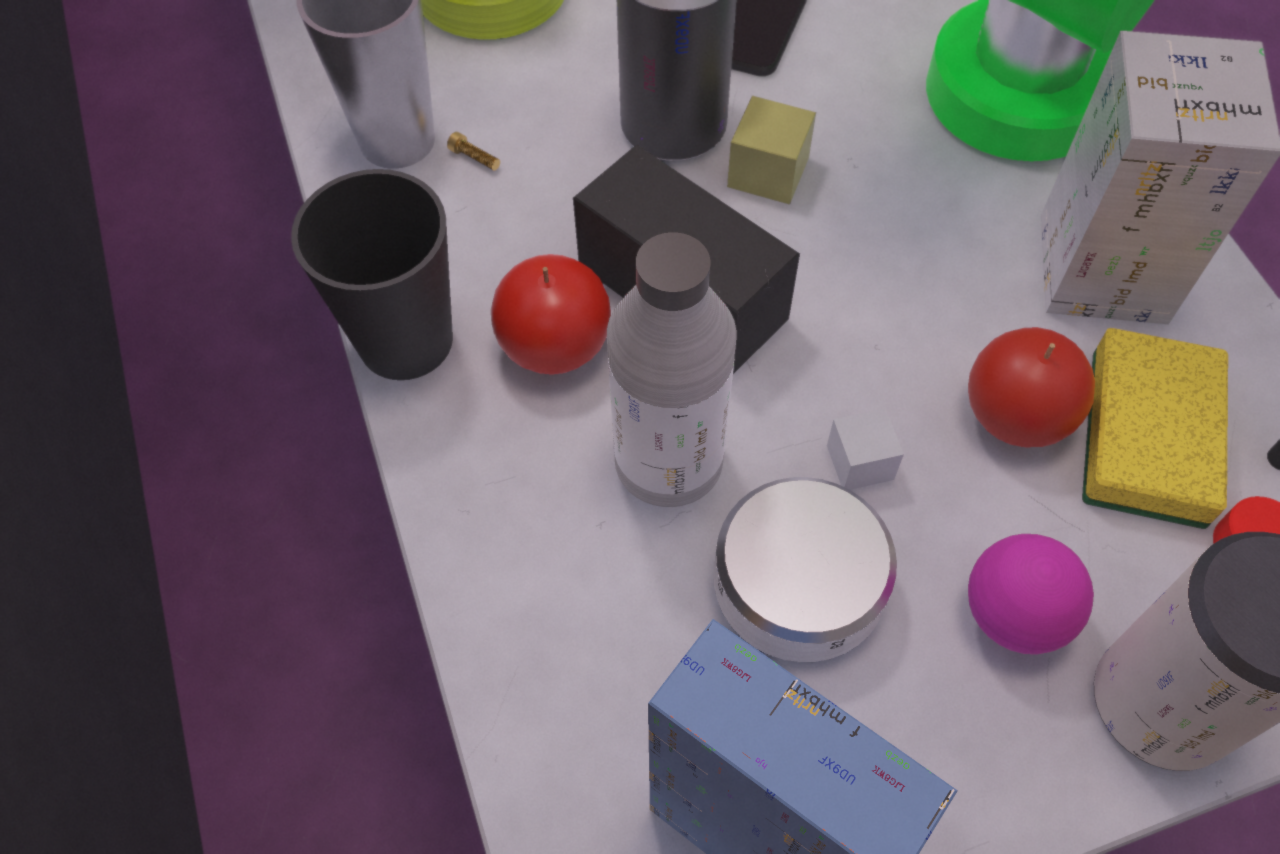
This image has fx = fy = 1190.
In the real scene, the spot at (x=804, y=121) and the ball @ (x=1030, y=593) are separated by 307 mm, point to point.
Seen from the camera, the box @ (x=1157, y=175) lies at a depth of 562 mm.
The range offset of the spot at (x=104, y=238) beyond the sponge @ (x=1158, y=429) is 900 mm.
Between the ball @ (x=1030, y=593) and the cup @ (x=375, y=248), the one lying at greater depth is the cup.
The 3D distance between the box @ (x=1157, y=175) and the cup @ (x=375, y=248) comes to 393 mm.
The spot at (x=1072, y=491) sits 609 mm from the camera.
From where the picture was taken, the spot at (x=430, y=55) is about 771 mm away.
